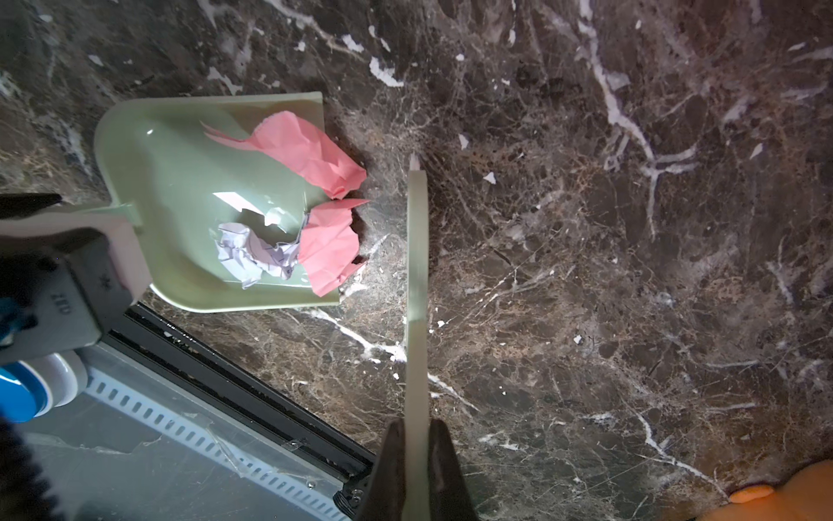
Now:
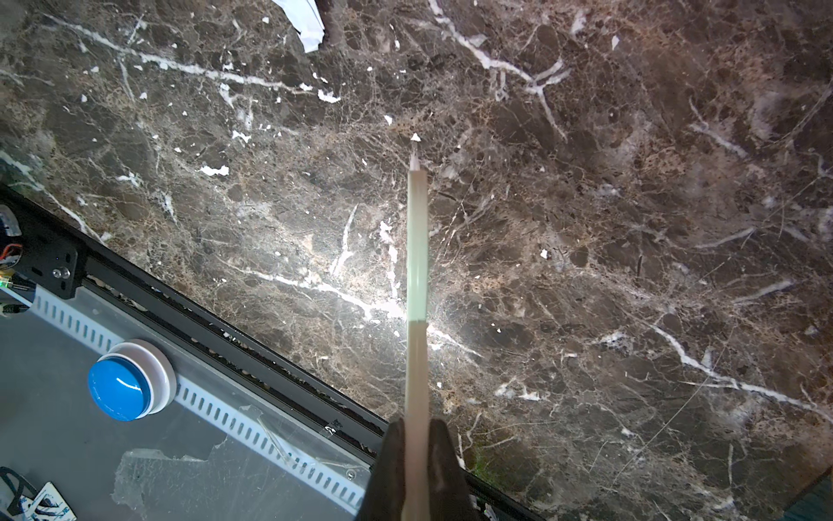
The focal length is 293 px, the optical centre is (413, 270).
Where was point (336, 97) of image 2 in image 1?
[397, 79]
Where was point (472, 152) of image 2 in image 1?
[551, 218]
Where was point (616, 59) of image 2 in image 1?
[747, 170]
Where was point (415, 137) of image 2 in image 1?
[490, 177]
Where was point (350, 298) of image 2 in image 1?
[351, 332]
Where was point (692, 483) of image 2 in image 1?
[607, 514]
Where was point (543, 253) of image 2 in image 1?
[577, 338]
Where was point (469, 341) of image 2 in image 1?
[470, 396]
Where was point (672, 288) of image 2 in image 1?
[669, 390]
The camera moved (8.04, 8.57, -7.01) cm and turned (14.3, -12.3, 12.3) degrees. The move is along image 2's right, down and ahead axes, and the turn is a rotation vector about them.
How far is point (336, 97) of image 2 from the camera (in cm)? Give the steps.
Match in image 1: (397, 79)
Lens distortion: small, but non-square pixels can throw off triangulation
Depth by eye ≈ 25.9 cm
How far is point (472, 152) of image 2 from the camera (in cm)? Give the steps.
Match in image 1: (551, 218)
Lens distortion: small
With the camera's turn undone = (551, 218) rotated by (-14.3, 12.3, -12.3) degrees = (624, 251)
Disparity in x = 624 - 472 = 152 px
Pixels from centre = 624 - 413 = 211 px
Depth = (focal length × move right - pixels from centre × move ahead) / disparity = (293 × 8.04 - 211 × (-7.01)) / 152 = (2355.72 - (-1479.11)) / 152 = 3834.83 / 152 = 25.2 cm
